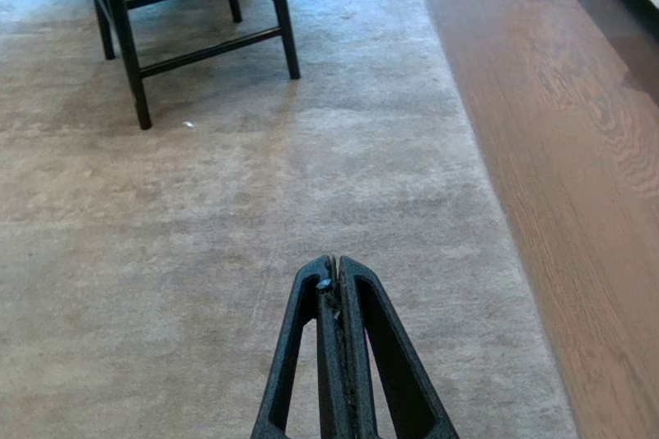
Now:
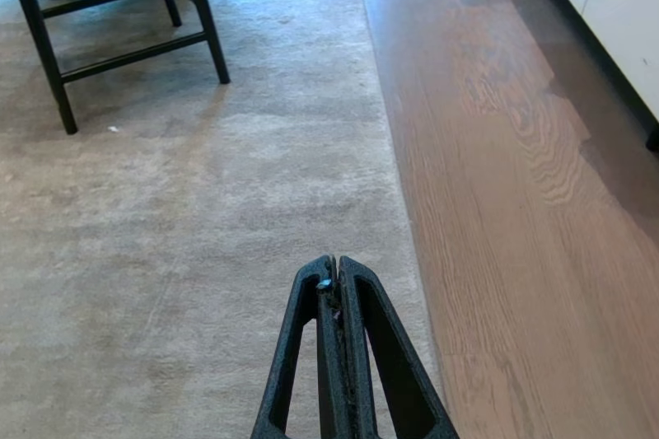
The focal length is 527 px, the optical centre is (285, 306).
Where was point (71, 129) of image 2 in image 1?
[145, 125]
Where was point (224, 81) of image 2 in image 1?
[295, 77]
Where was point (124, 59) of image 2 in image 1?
[202, 54]
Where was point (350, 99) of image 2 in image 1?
[425, 94]
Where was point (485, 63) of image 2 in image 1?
[555, 57]
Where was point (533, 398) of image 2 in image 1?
[655, 390]
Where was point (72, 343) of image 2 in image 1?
[178, 338]
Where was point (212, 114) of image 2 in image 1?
[287, 109]
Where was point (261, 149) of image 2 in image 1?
[342, 144]
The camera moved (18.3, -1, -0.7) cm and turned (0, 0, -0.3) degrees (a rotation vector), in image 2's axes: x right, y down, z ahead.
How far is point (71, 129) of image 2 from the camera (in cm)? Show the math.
In image 1: (145, 125)
Lens distortion: small
With the camera's turn undone = (145, 125) rotated by (0, 0, 0.3) degrees = (146, 124)
Shift in x = 146 − 71 = 75 px
Pixels from centre = 146 − 285 = -139 px
Depth = (focal length × move right − pixels from centre × move ahead) ÷ shift = (527 × 18.3 − (-139) × (-0.7)) ÷ 75 = (9644.1 − 97.3) ÷ 75 = 9546.8 ÷ 75 = 127.3 cm
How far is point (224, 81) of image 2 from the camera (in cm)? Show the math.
In image 1: (295, 77)
Lens distortion: small
With the camera's turn undone = (295, 77) rotated by (0, 0, 0.3) degrees = (296, 77)
Shift in x = 296 − 224 = 72 px
Pixels from centre = 296 − 285 = 11 px
Depth = (focal length × move right − pixels from centre × move ahead) ÷ shift = (527 × 18.3 − 11 × (-0.7)) ÷ 72 = (9644.1 − (-7.7)) ÷ 72 = 9651.8 ÷ 72 = 134.1 cm
